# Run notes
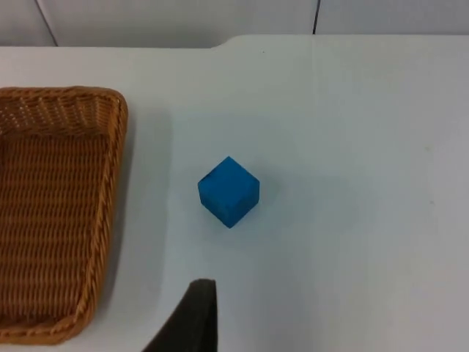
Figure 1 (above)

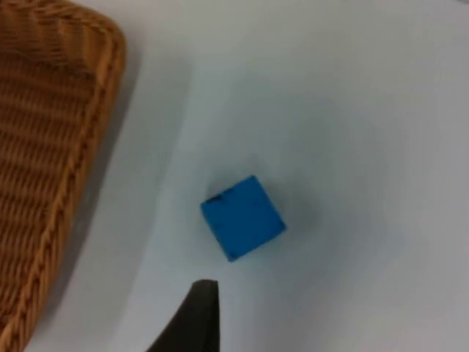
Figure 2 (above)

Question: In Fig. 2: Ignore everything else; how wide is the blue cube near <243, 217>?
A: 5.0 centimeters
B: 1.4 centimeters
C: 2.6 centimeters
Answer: A

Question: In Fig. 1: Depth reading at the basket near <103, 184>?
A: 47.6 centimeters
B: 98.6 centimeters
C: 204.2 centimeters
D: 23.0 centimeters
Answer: A

